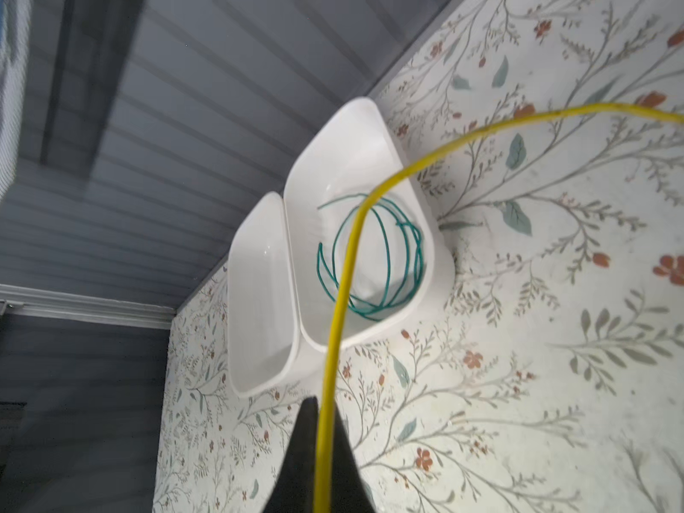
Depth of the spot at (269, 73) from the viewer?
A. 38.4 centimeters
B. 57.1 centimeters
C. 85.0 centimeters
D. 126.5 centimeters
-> A
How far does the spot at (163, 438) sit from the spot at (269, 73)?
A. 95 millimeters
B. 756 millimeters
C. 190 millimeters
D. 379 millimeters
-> B
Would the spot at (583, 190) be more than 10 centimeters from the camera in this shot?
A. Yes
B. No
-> A
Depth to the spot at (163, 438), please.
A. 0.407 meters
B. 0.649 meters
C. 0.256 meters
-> B
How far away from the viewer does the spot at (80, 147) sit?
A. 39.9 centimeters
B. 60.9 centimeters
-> A
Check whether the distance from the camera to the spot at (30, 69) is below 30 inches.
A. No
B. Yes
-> B
